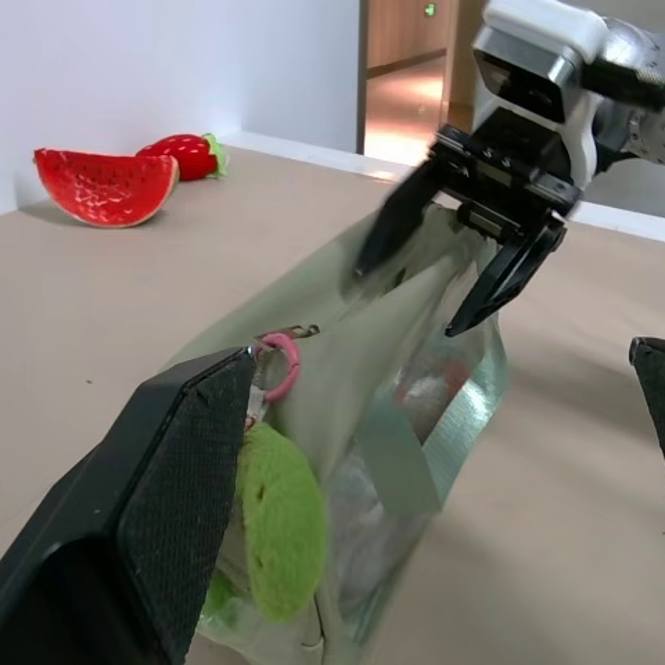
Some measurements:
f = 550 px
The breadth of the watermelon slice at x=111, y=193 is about 8 cm.
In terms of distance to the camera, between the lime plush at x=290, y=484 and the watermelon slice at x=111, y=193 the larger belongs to the watermelon slice.
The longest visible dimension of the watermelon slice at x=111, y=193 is 13 cm.
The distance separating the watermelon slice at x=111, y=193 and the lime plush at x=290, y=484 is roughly 56 cm.
